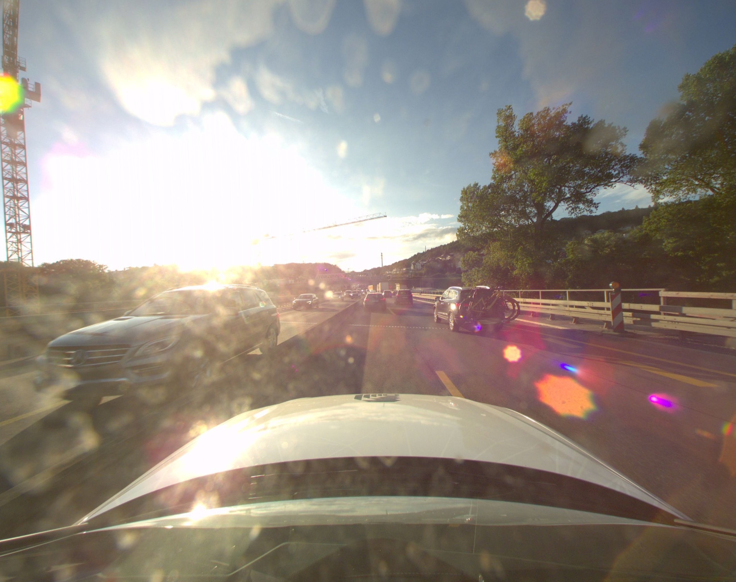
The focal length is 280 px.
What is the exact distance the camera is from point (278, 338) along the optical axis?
7.70 metres

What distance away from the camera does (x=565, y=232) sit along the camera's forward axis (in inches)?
1335

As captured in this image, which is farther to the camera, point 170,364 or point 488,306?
point 488,306

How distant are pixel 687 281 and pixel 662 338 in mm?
30235

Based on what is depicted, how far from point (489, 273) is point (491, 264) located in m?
4.76

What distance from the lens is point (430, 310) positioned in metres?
19.8

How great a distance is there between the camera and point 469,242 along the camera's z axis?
40.3m

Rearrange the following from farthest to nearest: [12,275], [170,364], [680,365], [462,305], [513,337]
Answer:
[12,275], [462,305], [513,337], [680,365], [170,364]

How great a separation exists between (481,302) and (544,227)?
118 ft

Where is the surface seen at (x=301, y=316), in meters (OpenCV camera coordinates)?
(-4.80, 1.75, 18.36)

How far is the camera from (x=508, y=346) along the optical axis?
7.29 m

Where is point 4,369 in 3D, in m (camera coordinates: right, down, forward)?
(-8.55, 1.84, 6.39)

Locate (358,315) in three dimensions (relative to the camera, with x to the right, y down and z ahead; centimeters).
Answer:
(-90, 163, 1734)

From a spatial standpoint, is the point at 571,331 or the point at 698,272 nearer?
the point at 571,331

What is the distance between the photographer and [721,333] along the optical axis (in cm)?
569

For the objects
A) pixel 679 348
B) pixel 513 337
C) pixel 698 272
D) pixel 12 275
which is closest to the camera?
pixel 679 348

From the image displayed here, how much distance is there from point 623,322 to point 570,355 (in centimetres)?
320

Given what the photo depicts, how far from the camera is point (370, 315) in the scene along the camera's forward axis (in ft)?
57.2

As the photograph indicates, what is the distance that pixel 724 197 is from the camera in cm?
2829

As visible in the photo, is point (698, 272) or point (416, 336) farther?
point (698, 272)

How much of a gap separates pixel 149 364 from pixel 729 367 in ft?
32.9

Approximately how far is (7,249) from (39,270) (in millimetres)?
4012

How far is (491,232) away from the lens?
37.3 m
